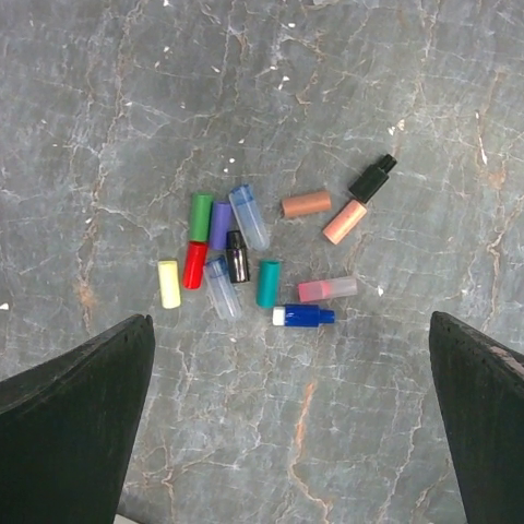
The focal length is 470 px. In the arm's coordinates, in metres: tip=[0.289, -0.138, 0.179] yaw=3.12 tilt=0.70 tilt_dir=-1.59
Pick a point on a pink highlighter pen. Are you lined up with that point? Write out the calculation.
Pink highlighter pen: at (321, 289)
Spot straight below the gripper: (291, 244)
Gap right in the picture ≈ 0.020 m
Gap up in the picture ≈ -0.029 m
Picture right, in the arm's axes = (cos(yaw), sin(yaw)) = (cos(3.12), sin(3.12)) = (-1.000, 0.022)
Picture up, in the arm's axes = (-sin(yaw), cos(yaw)) = (-0.022, -1.000)
Move = gap right * picture right + gap up * picture up = 0.020 * (-1.000, 0.022) + (-0.029) * (-0.022, -1.000) = (-0.019, 0.029) m
New position = tip + move = (0.289, -0.138) + (-0.019, 0.029) = (0.270, -0.109) m
Length of the move = sqrt((-0.019)^2 + 0.029^2) = 0.035 m
Lined up (within 0.02 m)? 0.035 >= 0.02, so no
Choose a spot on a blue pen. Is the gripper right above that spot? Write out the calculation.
Blue pen: at (293, 316)
Spot straight below the gripper: (291, 244)
Gap right in the picture ≈ 0.000 m
Gap up in the picture ≈ -0.046 m
Picture right, in the arm's axes = (cos(yaw), sin(yaw)) = (cos(3.12), sin(3.12)) = (-1.000, 0.022)
Picture up, in the arm's axes = (-sin(yaw), cos(yaw)) = (-0.022, -1.000)
Move = gap right * picture right + gap up * picture up = 0.000 * (-1.000, 0.022) + (-0.046) * (-0.022, -1.000) = (0.001, 0.046) m
New position = tip + move = (0.289, -0.138) + (0.001, 0.046) = (0.290, -0.092) m
Length of the move = sqrt(0.001^2 + 0.046^2) = 0.046 m
Lined up (within 0.02 m)? 0.046 >= 0.02, so no
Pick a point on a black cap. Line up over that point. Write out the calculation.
Black cap: at (373, 177)
Spot straight below the gripper: (291, 244)
Gap right in the picture ≈ 0.052 m
Gap up in the picture ≈ 0.044 m
Picture right, in the arm's axes = (cos(yaw), sin(yaw)) = (cos(3.12), sin(3.12)) = (-1.000, 0.022)
Picture up, in the arm's axes = (-sin(yaw), cos(yaw)) = (-0.022, -1.000)
Move = gap right * picture right + gap up * picture up = 0.052 * (-1.000, 0.022) + 0.044 * (-0.022, -1.000) = (-0.053, -0.043) m
New position = tip + move = (0.289, -0.138) + (-0.053, -0.043) = (0.236, -0.181) m
Length of the move = sqrt((-0.053)^2 + (-0.043)^2) = 0.068 m
Lined up before the move (within 0.02 m)? 0.068 >= 0.02, so no
